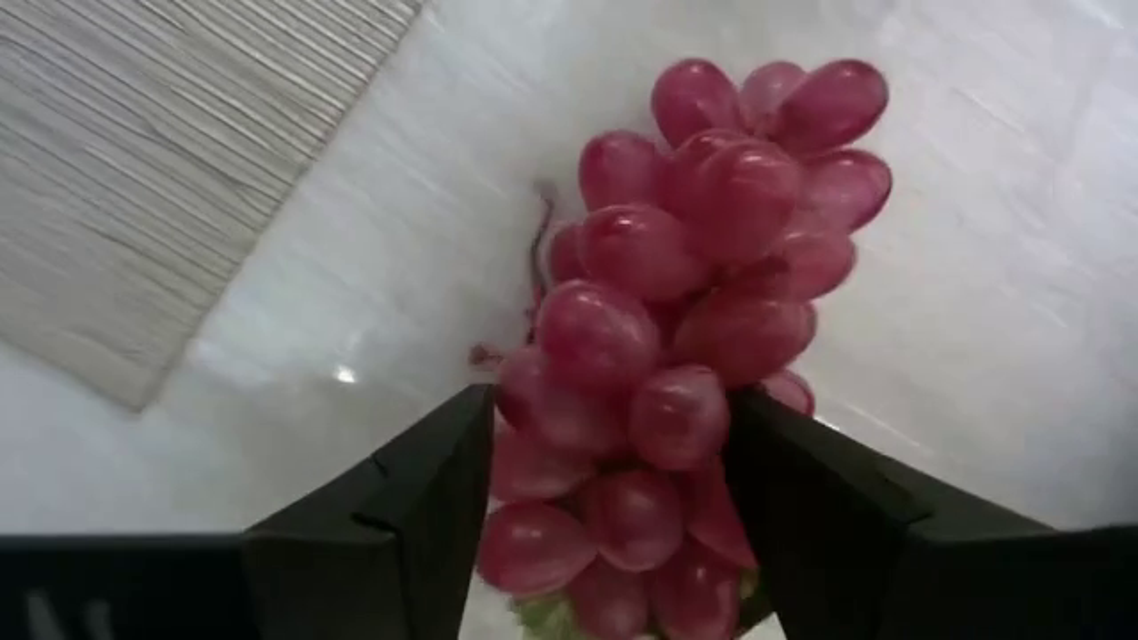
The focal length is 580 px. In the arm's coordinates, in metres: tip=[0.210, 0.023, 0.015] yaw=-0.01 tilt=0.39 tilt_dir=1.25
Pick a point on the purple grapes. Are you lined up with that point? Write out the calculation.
Purple grapes: pixel (685, 287)
Spot straight below the gripper: (620, 412)
Offset right in the image ≈ 0.011 m
Offset up in the image ≈ 0.023 m
Image right, in the arm's axes = (cos(yaw), sin(yaw)) = (cos(-0.01), sin(-0.01)) = (1.000, -0.010)
Image up, in the arm's axes = (-sin(yaw), cos(yaw)) = (0.010, 1.000)
Move = offset right × image right + offset up × image up = 0.011 × (1.000, -0.010) + 0.023 × (0.010, 1.000) = (0.011, 0.023) m
Goal = tip + move = (0.210, 0.023) + (0.011, 0.023) = (0.221, 0.046) m
Length of the move = √(0.011² + 0.023²) = 0.025 m
Lined up (within 0.02 m)? 0.025 ≥ 0.02, so no
